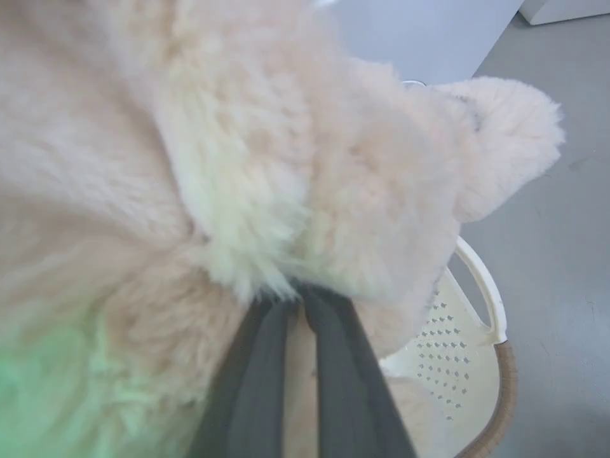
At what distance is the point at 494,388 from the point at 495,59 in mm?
571

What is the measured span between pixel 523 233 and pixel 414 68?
28.9 cm

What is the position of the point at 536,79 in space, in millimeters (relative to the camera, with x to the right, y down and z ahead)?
(420, -272, 539)

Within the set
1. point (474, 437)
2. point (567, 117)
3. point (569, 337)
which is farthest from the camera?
point (567, 117)

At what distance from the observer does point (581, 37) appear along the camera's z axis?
57.3cm

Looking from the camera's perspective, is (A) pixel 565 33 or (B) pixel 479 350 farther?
(A) pixel 565 33

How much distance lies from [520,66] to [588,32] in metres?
0.201

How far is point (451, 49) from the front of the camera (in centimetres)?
31.6

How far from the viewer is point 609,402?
0.364 metres

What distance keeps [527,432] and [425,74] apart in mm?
435

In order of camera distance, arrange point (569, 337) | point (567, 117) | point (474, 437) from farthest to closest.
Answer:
point (567, 117)
point (569, 337)
point (474, 437)

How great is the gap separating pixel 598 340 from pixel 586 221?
0.172 m

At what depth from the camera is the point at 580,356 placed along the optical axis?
0.383 meters

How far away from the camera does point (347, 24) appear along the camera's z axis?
259 millimetres

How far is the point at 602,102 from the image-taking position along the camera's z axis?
52.4cm

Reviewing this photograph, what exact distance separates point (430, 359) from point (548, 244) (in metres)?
0.257

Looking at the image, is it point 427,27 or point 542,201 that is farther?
point 542,201

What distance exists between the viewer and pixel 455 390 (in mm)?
293

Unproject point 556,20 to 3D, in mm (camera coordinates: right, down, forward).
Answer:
(485, -404, 559)

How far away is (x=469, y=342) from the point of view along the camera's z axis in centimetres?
28.6

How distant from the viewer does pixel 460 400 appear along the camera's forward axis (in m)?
0.279

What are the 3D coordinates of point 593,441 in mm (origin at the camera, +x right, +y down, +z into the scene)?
(343, 254, 350)
